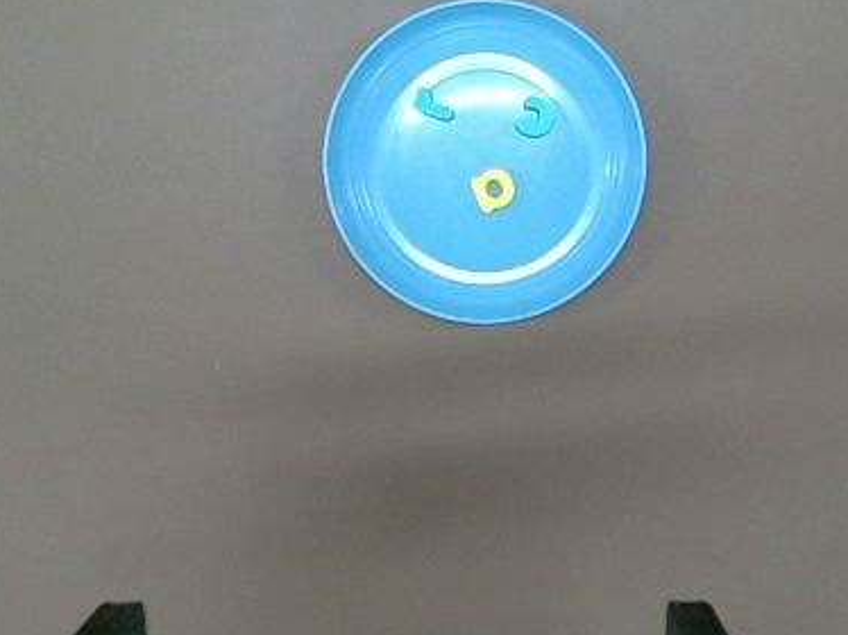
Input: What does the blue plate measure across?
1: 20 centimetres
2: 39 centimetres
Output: 1
